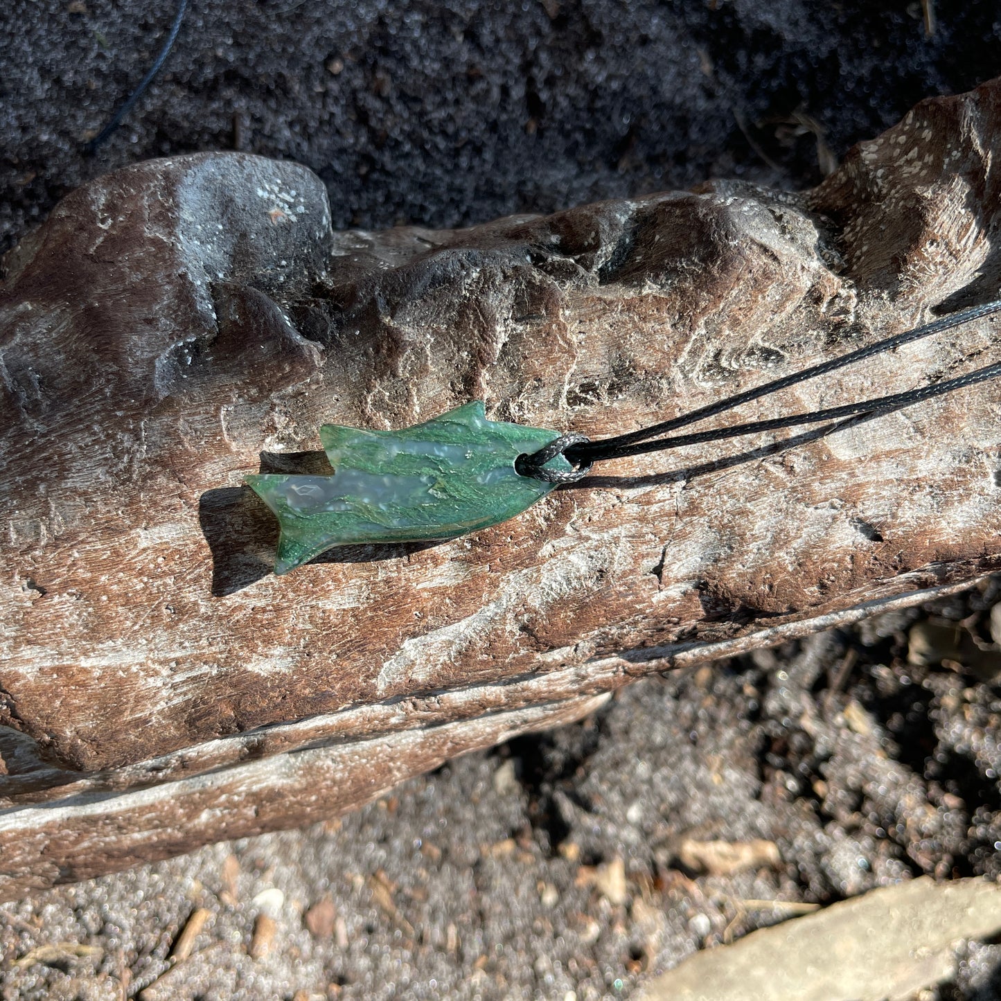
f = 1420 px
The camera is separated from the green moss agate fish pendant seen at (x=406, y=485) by 184 millimetres.
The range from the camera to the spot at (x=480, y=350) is 191 millimetres.
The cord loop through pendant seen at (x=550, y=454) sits 184 millimetres from the camera.
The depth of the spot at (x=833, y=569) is 201 millimetres.
